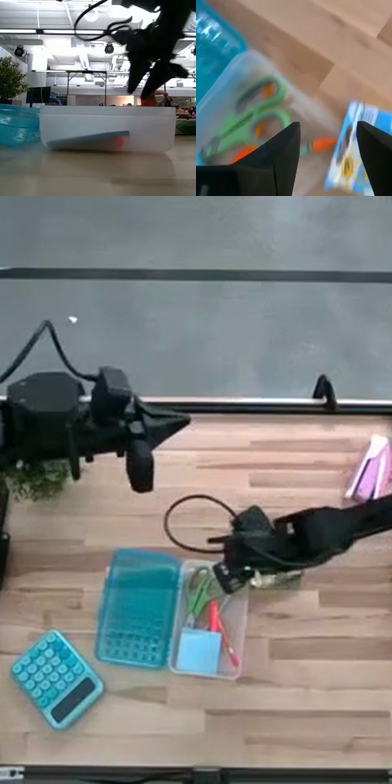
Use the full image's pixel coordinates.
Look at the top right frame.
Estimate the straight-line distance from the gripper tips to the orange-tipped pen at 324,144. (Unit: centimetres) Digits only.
7.4
